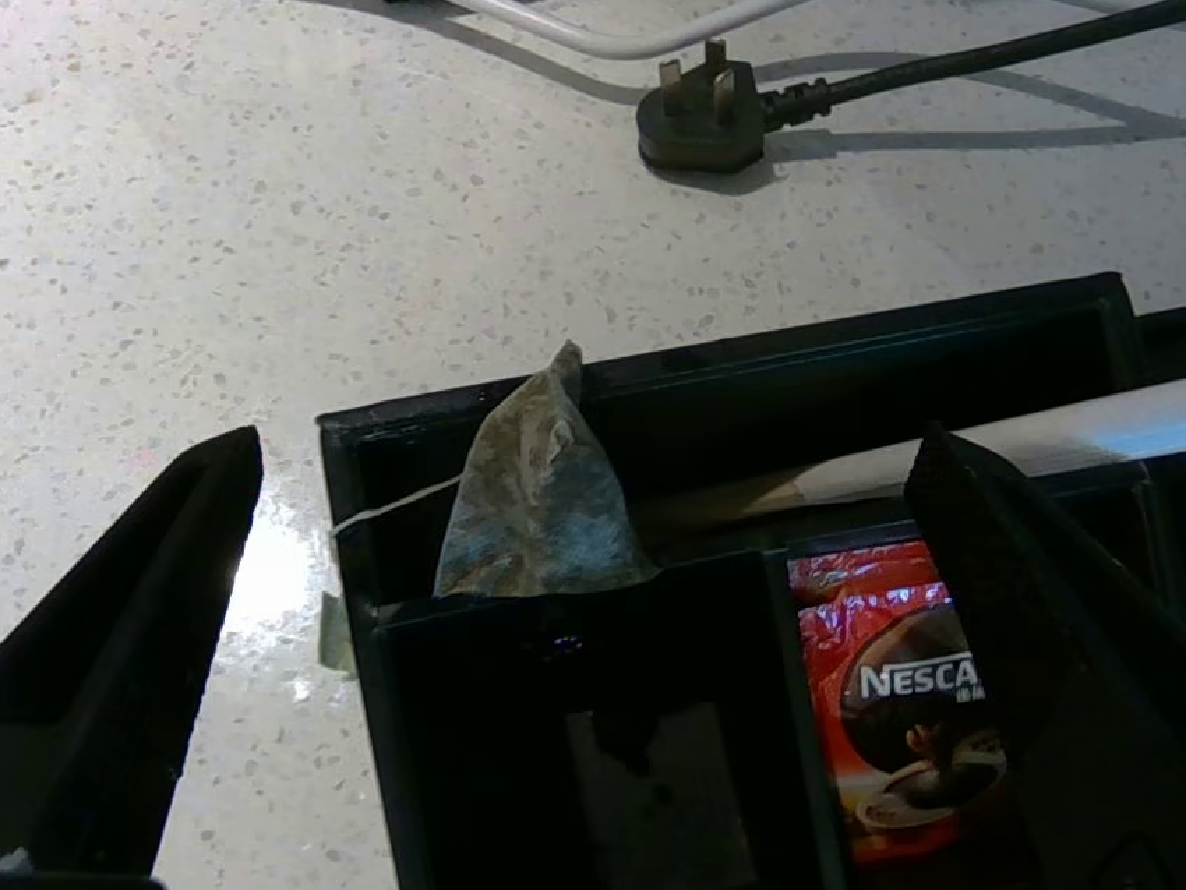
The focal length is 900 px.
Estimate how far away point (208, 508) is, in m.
0.102
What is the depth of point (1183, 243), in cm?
28.9
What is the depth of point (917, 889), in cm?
18.5
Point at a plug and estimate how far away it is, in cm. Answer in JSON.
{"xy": [703, 129], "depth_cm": 28.2}
